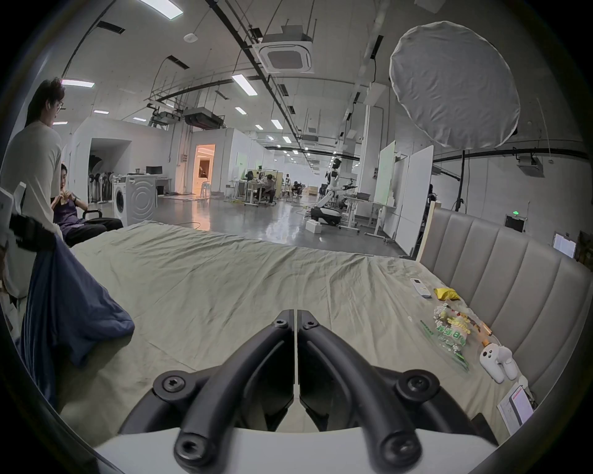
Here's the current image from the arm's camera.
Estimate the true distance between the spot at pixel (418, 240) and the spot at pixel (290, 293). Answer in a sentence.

The spot at pixel (418, 240) and the spot at pixel (290, 293) sit about 2.74 meters from each other.

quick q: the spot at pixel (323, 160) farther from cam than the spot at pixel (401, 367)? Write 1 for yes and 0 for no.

1

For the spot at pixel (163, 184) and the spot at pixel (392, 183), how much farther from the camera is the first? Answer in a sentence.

Relative to the spot at pixel (392, 183), the spot at pixel (163, 184) is further back by 1.89 meters.

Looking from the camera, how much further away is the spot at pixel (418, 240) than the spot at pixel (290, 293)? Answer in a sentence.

Measured from the camera, the spot at pixel (418, 240) sits behind the spot at pixel (290, 293) by 1.88 meters.

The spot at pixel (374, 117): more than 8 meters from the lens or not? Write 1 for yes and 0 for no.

0

